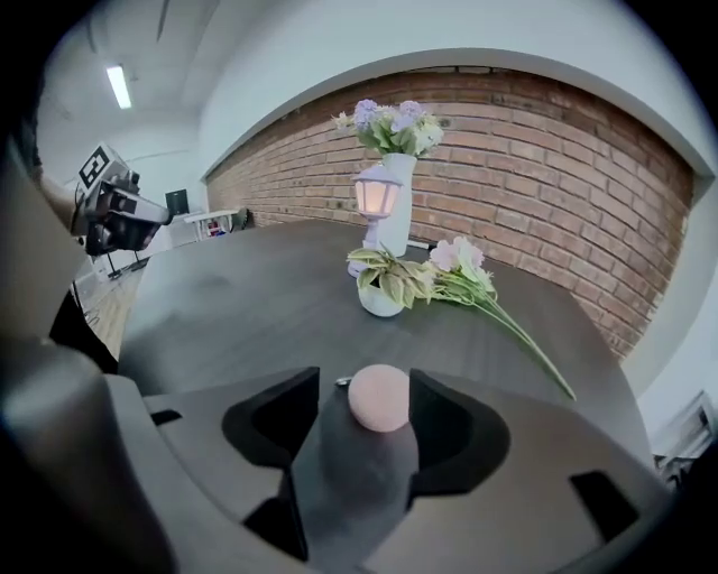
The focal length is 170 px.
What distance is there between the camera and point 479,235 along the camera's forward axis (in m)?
0.502

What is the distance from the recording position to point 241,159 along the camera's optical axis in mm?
1225

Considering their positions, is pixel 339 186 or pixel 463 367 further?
pixel 339 186

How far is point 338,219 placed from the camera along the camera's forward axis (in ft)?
2.729

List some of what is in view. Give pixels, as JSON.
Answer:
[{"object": "tape measure", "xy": [379, 398]}]

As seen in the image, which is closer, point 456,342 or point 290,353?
point 290,353

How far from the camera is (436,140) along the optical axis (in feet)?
0.894

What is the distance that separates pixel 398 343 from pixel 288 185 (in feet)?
3.931

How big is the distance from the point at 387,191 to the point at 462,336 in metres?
0.222

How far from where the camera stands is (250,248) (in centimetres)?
40.8

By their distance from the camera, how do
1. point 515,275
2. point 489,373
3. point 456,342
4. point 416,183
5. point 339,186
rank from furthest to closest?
point 339,186 > point 416,183 > point 515,275 > point 456,342 > point 489,373

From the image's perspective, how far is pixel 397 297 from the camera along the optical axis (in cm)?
15.5

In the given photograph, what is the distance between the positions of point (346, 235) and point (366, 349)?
46.9 cm

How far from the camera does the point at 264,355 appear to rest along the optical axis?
0.462ft

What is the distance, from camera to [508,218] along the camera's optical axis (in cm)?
42.3

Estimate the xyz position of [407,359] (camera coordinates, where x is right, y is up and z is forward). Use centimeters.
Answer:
(4.3, -6.9, 15.4)

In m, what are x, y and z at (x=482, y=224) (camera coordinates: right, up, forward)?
(0.403, 0.215, 0.482)

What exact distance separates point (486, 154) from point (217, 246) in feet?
2.973
